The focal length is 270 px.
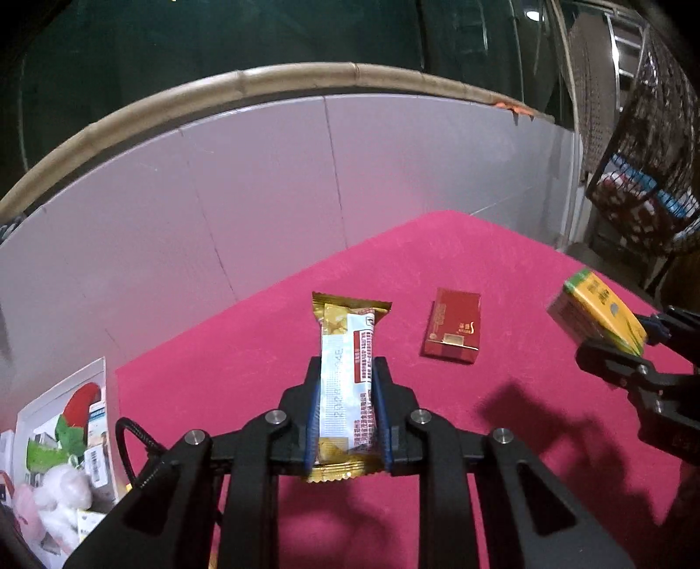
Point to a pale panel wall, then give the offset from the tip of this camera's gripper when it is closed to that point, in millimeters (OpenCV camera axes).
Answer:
(285, 175), offset (-81, -186, 188)

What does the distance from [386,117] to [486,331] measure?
0.349 m

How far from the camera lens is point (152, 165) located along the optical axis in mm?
214

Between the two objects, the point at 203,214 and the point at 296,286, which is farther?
the point at 296,286

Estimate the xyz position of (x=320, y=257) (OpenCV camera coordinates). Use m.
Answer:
(-0.042, -0.054, 0.407)

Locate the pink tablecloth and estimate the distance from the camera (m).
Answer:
(503, 272), 0.338 m

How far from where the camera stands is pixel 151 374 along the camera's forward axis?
0.259m

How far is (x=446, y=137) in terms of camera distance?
1.495ft

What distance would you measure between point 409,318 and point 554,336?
0.577 ft

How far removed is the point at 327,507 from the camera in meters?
0.149

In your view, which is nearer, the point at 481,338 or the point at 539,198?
the point at 481,338

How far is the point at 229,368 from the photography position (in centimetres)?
26.4

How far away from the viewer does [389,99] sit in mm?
349

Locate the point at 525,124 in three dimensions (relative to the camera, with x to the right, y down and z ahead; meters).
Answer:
(0.607, -0.578, 0.639)

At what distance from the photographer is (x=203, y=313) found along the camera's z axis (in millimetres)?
328

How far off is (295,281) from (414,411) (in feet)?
1.043

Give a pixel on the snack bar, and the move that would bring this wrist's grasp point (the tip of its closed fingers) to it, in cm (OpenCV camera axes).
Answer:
(348, 385), offset (0.0, 0.1, -3.2)

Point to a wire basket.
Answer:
(647, 166)

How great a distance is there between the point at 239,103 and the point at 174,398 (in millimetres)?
370

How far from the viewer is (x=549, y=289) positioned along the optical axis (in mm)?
296
